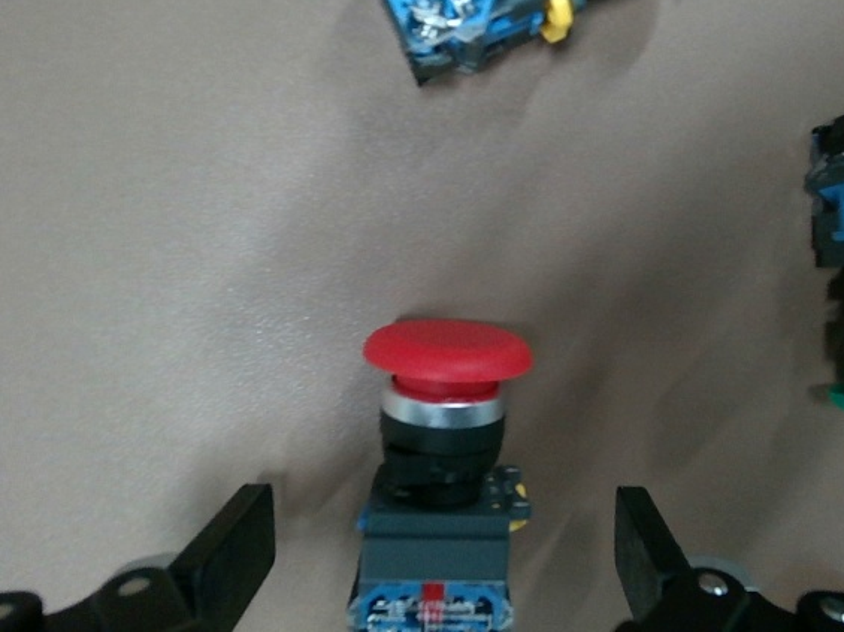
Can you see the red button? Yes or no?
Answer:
Yes.
